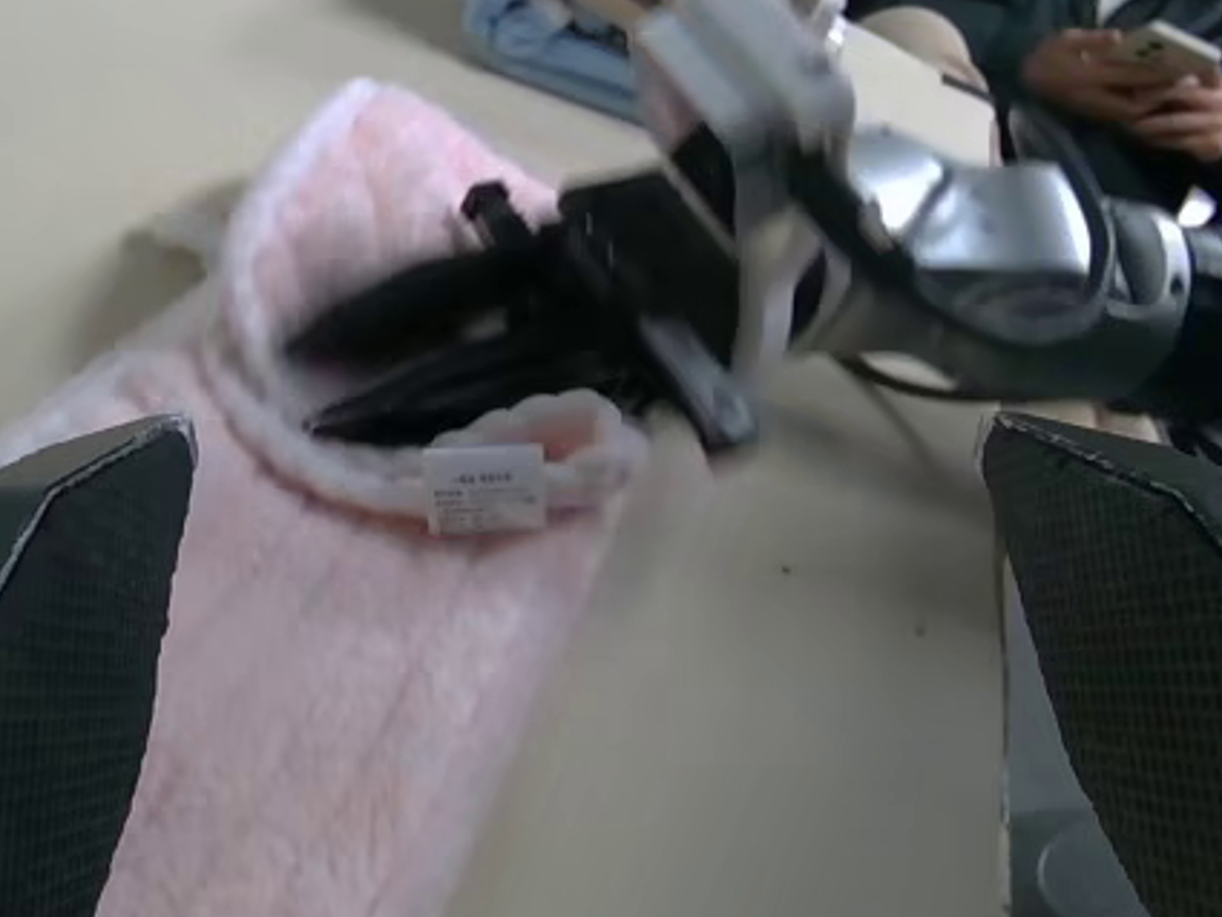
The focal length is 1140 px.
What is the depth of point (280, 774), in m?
0.189
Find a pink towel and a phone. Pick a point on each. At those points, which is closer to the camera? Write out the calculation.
Pink towel: at (352, 674), depth ≈ 20.9 cm
Phone: at (1163, 47), depth ≈ 98.1 cm
Comparison: 20.9 < 98.1
Closer: pink towel
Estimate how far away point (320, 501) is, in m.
0.236
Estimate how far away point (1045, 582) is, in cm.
9.0
